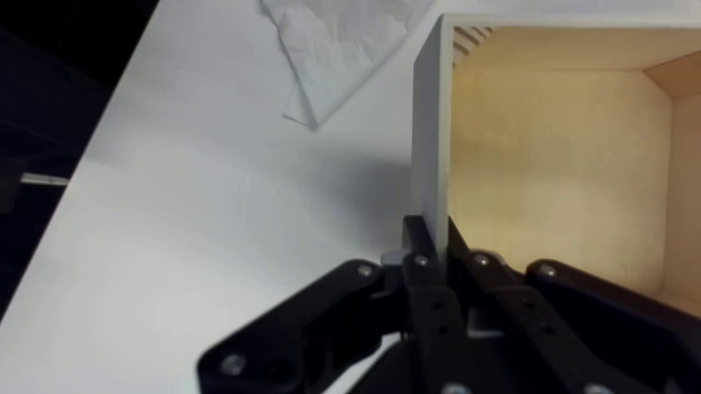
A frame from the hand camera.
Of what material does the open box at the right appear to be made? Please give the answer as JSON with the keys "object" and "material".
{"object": "open box", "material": "wood"}

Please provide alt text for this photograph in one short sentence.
A black robotic gripper is positioned at the edge of an open box on a white surface.

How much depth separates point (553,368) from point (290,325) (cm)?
By about 2 cm.

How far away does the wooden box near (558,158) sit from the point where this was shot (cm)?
Estimated at 21 cm.

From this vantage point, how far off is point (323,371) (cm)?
The depth is 10 cm.

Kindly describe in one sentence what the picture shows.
The picture shows a black gripper at the wall of an open box with a pale tan interior, with a crumpled white tissue or cloth lying nearby on a white surface.

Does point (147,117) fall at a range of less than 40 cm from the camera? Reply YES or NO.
YES.

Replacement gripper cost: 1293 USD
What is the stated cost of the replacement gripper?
The stated cost of the replacement gripper is 1293 USD.

